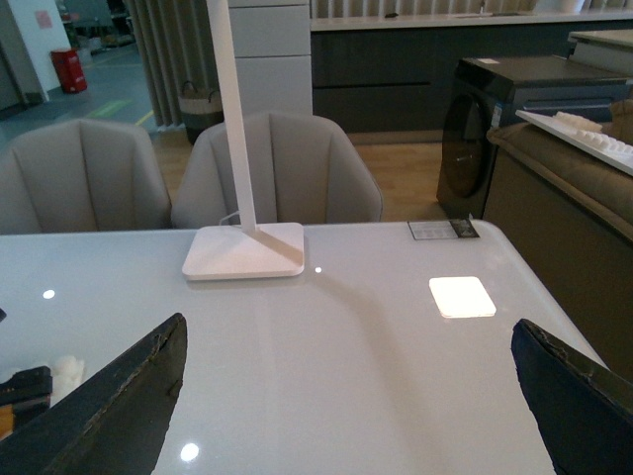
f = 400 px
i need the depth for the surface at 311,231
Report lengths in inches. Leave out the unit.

33.8

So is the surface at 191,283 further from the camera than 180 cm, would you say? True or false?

false

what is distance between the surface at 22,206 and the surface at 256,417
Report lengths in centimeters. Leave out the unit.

83.6

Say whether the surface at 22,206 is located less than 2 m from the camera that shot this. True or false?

true

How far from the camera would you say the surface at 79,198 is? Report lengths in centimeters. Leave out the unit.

97.2

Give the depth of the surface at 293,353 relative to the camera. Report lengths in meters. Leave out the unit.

0.571

